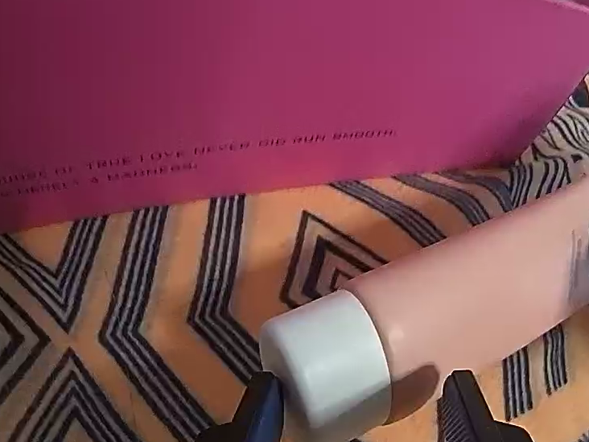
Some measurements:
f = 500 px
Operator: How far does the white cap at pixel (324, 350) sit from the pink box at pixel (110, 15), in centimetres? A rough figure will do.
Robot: About 10 cm, straight-line.
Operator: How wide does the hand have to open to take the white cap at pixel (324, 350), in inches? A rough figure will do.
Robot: roughly 1 in
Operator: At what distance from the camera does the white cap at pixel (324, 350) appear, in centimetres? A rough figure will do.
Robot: The depth is 11 cm.
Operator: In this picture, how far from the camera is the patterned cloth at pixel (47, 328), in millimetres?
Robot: I'd say 140 mm.
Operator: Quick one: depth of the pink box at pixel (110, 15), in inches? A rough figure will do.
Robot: It's roughly 4 in from the lens.
